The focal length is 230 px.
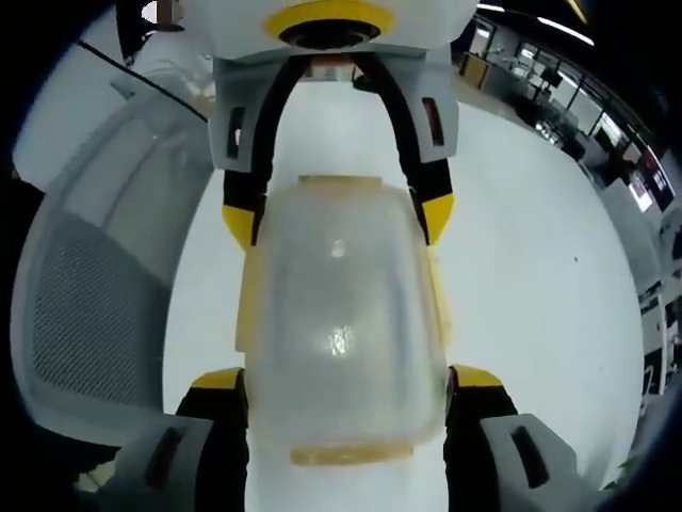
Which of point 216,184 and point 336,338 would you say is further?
point 216,184

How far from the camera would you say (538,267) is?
22.5cm

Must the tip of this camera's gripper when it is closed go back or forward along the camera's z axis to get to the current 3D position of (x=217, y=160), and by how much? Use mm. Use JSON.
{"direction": "back", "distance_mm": 29}

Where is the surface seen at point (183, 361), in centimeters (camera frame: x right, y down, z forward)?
(-15.0, 9.2, 15.8)

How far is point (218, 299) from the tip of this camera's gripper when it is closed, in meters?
0.143

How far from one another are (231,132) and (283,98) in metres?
0.031

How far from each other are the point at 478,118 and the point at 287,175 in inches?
20.35

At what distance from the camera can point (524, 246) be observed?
0.779 feet

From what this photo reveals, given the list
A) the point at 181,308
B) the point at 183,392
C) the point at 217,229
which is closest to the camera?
the point at 183,392

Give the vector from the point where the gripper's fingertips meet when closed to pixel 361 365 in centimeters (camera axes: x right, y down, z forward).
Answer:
(0.1, 1.6, 1.8)

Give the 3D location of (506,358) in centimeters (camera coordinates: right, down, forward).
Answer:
(16.8, 9.9, 17.3)

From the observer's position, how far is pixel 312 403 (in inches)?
5.20

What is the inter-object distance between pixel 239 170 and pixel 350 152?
8.55 inches

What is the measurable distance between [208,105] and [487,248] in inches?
30.13

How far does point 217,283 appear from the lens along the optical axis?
194 millimetres

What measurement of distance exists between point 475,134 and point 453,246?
328mm

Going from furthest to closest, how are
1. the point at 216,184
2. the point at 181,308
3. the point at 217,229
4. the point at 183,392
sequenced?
the point at 216,184
the point at 217,229
the point at 181,308
the point at 183,392

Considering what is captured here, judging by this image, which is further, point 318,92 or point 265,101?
point 318,92

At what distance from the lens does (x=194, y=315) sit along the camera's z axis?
17.8 cm

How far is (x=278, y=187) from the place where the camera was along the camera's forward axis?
249 mm

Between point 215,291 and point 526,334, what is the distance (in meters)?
0.335

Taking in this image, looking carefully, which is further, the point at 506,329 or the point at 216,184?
the point at 216,184

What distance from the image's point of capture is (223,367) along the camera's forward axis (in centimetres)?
16.1

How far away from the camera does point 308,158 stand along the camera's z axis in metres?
0.274

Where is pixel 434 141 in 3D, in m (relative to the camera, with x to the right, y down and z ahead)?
(0.045, -0.060, 0.094)

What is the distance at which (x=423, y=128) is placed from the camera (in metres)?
0.088

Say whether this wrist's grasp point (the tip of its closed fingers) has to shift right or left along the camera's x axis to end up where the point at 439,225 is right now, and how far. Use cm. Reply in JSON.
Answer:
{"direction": "right", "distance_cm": 4.8}
